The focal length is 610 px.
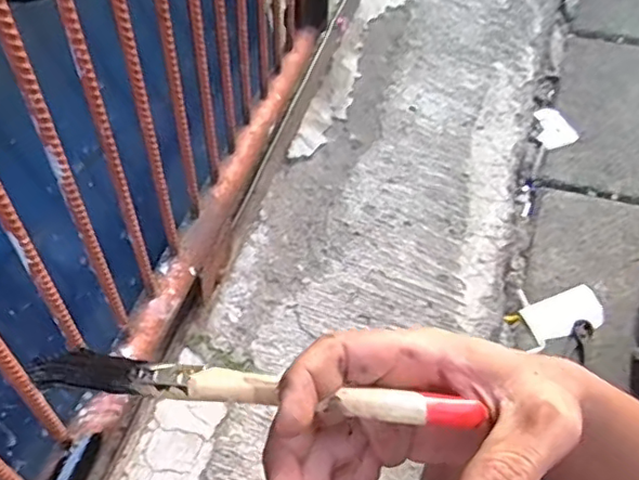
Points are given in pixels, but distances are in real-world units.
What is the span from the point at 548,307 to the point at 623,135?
0.542 metres

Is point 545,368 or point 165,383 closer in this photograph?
point 165,383

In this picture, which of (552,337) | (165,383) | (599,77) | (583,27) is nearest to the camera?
(165,383)

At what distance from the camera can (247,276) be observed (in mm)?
892

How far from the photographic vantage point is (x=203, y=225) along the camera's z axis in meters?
0.739

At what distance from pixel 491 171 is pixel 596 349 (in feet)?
1.211

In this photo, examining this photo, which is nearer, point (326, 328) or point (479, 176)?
point (326, 328)

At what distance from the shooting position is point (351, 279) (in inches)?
37.47

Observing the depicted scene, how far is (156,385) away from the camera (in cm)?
22.7

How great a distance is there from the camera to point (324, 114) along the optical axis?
1.129 meters

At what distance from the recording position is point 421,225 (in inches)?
41.55

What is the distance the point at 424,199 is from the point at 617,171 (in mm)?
493

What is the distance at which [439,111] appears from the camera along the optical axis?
1.243 meters

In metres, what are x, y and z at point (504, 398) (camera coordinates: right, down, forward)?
(0.070, 0.061, 0.233)

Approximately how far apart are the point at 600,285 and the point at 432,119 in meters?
0.436

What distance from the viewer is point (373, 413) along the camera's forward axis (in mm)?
223

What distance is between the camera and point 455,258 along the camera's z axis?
103.3cm

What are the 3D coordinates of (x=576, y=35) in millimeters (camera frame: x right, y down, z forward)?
(662, -523, 1690)

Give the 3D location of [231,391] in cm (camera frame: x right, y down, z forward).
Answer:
(-3.4, 5.9, 23.0)

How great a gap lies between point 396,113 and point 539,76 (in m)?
0.475

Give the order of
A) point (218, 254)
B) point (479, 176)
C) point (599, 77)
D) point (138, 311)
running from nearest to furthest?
1. point (138, 311)
2. point (218, 254)
3. point (479, 176)
4. point (599, 77)

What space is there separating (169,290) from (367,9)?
90.3cm

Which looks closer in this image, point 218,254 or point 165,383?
point 165,383
